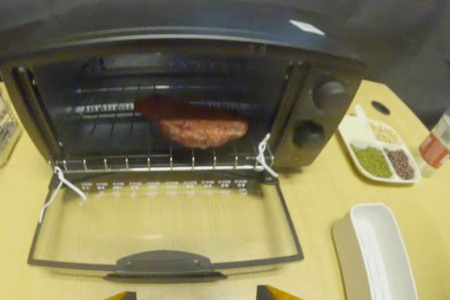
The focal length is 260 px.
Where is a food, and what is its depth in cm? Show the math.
Position in the image: (201, 127)
Edges: (141, 114), (242, 136)
Apparent size = √((242 − 141)² + (136 − 114)²) = 103 px
Real size ≈ 12.3 cm
Depth = focal length × real size / apparent size = 260 × 12.3 / 103 = 31.0 cm
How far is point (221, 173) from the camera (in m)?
0.321
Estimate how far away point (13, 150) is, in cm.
36.2
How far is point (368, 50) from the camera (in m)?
0.487
